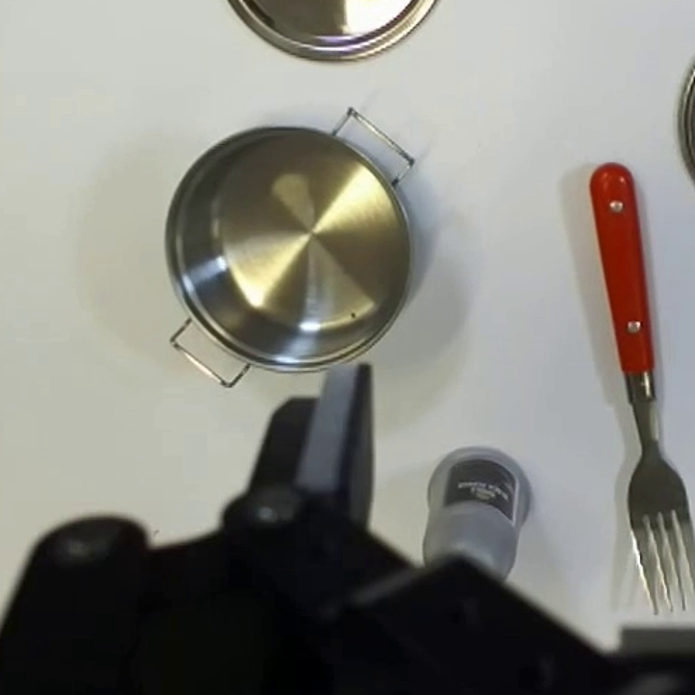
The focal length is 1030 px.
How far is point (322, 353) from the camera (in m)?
0.432
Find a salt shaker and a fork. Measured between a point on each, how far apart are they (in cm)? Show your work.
Salt shaker: at (477, 481), depth ≈ 42.9 cm
Fork: at (659, 516), depth ≈ 43.8 cm
Offset across the image ≈ 7.9 cm
Depth offset = 43.8 - 42.9 = 0.9 cm
Distance = √(offset across the image² + depth offset²) = √(7.9² + 0.9²) = 8.0 cm
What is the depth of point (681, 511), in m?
0.436
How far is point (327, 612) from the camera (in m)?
0.098
